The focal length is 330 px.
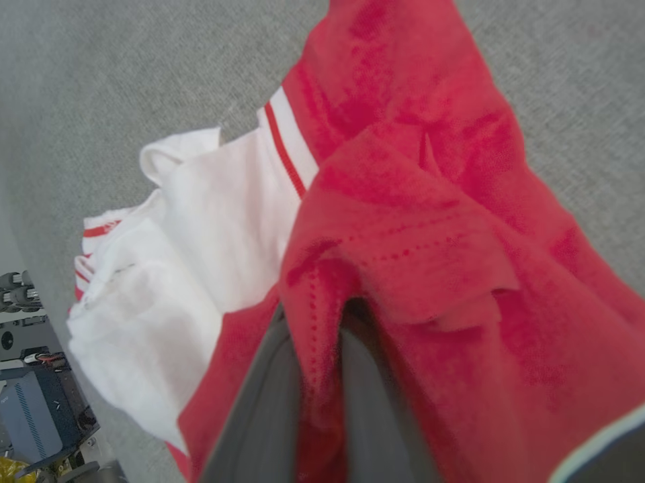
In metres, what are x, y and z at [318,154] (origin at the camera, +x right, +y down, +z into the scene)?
(-0.001, -0.028, 0.107)

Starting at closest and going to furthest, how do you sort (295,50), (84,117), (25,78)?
(295,50), (84,117), (25,78)

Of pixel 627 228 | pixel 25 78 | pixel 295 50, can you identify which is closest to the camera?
pixel 627 228

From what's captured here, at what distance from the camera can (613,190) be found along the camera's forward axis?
3.37 inches

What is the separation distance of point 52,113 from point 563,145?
0.217m

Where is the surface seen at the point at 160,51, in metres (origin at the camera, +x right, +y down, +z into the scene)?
(-0.070, -0.082, 0.137)

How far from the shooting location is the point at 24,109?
0.169 metres

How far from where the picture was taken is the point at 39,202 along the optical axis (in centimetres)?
15.9

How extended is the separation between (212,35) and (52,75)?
10.3 cm

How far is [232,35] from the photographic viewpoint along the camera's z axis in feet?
0.411

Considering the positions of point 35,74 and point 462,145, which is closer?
point 462,145

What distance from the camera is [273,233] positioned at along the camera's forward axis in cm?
10.9

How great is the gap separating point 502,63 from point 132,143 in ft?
0.465

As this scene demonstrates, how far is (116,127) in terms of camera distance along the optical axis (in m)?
0.143

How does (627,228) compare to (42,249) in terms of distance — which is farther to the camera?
(42,249)

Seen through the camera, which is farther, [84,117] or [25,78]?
[25,78]

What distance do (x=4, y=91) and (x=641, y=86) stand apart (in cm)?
29.0

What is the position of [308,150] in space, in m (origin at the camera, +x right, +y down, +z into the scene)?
(-0.005, -0.030, 0.108)

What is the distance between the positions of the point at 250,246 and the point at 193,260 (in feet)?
0.066

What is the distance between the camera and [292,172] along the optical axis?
0.360 ft

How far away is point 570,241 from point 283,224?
3.19 inches

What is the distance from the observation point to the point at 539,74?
0.305 feet

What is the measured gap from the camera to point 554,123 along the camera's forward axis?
0.091 metres
